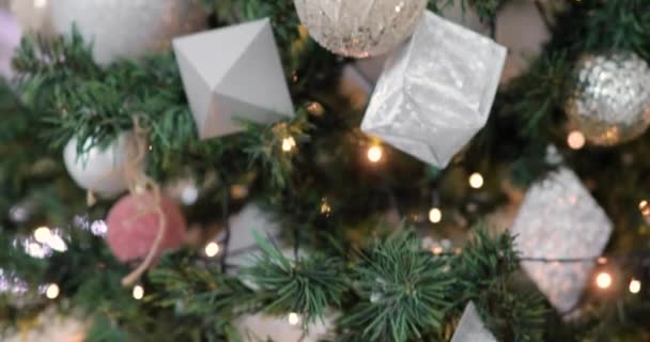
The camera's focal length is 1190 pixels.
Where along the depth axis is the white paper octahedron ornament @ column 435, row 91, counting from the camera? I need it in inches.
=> Approx. 31.2 inches.
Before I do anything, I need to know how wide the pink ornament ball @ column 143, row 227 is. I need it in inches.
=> Approx. 2.5 inches.
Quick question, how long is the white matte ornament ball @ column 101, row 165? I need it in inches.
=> Approx. 2.3 inches.
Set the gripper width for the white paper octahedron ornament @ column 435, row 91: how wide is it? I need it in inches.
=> Approx. 3.7 inches.
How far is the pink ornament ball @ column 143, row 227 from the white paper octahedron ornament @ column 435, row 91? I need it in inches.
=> Approx. 11.8 inches.
